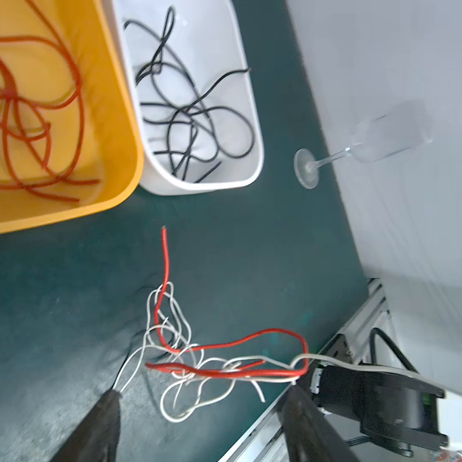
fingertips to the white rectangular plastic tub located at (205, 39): 41.0 centimeters
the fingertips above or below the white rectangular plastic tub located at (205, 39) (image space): below
